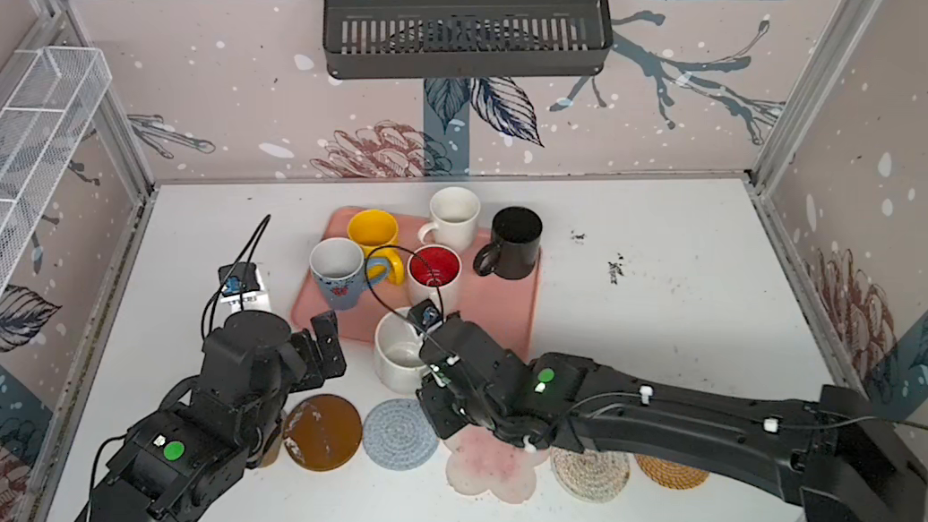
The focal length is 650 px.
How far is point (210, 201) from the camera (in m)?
1.22
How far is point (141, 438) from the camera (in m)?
0.51
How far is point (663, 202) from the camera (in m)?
1.21
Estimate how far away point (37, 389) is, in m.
0.96
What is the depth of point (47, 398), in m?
0.98
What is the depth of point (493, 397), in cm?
61.4
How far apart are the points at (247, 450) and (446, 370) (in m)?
0.20
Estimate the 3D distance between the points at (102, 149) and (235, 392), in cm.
80.9
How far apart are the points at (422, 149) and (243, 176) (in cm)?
35.3
